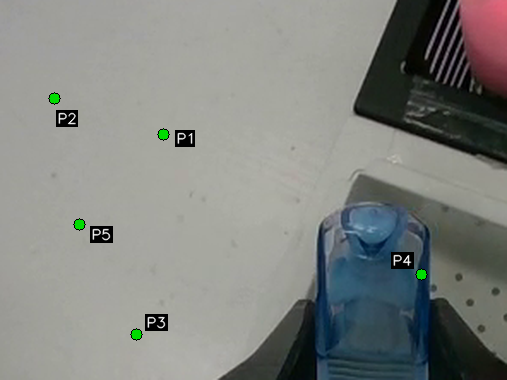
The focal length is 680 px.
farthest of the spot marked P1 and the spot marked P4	spot marked P1
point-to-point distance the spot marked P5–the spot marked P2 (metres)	0.079
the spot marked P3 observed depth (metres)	0.367
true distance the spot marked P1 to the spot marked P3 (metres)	0.109
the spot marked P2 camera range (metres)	0.419
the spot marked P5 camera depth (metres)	0.395
